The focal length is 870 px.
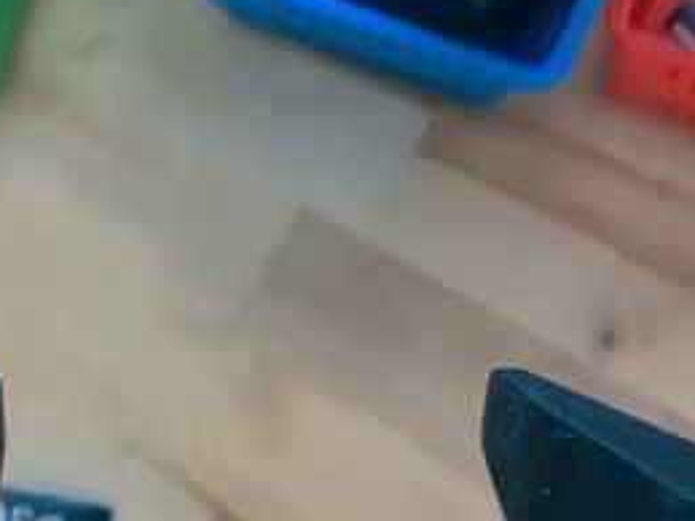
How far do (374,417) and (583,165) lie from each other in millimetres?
95

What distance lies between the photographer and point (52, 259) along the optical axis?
0.861 ft

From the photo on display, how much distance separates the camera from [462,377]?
0.258m

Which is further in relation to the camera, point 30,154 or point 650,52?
point 30,154

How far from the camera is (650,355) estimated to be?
0.260 meters

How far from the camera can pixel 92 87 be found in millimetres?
274

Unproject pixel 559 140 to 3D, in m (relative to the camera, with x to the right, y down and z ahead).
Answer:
(0.060, -0.035, 0.271)

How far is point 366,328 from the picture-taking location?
0.260 meters

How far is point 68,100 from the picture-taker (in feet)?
0.895

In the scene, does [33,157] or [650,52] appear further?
[33,157]

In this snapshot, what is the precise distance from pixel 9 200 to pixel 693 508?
0.775ft

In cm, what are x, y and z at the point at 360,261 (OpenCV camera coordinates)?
(0.3, 0.0, 26.4)

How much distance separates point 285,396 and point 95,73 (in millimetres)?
120

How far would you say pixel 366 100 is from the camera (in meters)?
0.273

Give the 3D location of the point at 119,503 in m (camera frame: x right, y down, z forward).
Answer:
(-0.067, 0.072, 0.248)

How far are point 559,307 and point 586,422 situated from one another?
17.2cm

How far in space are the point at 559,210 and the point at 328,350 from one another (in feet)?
0.254

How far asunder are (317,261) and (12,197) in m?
0.100

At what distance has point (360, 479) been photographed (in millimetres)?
252

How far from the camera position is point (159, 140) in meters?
0.270
